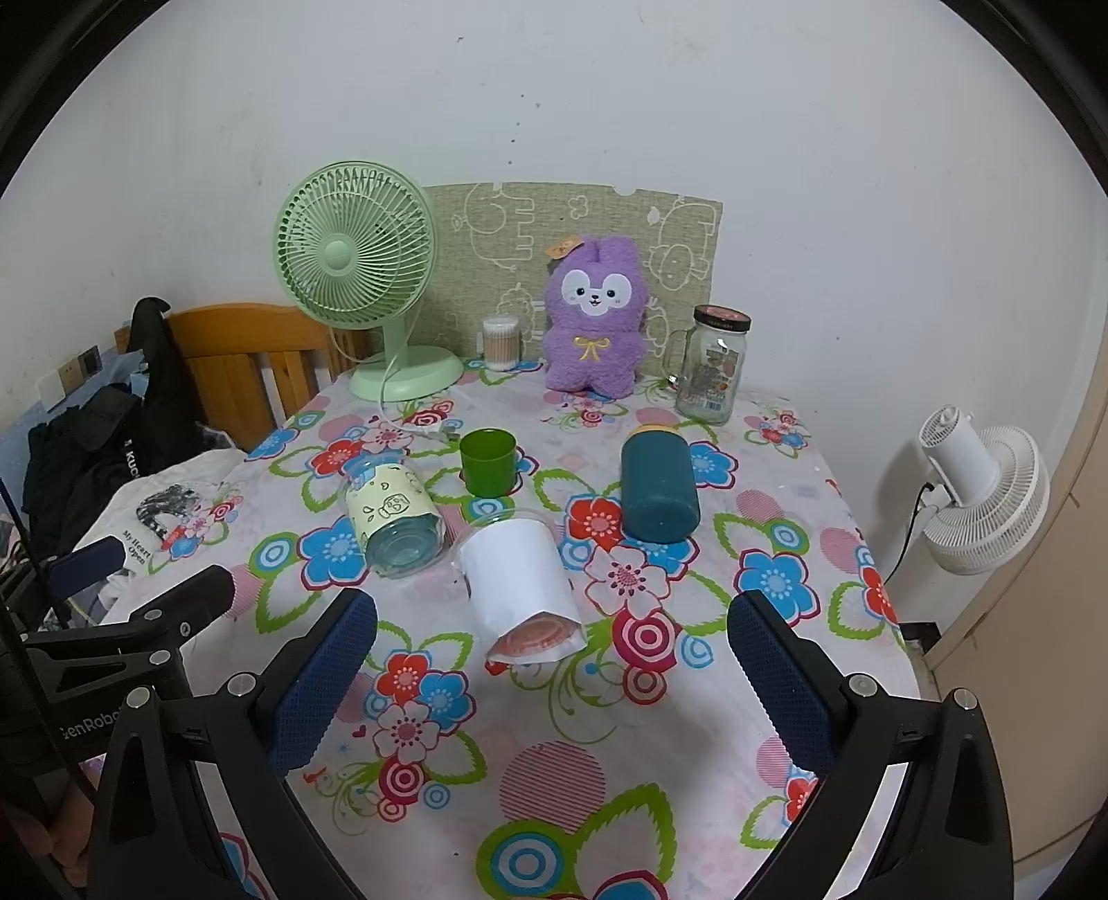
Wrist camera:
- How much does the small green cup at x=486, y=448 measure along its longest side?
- About 6.8 cm.
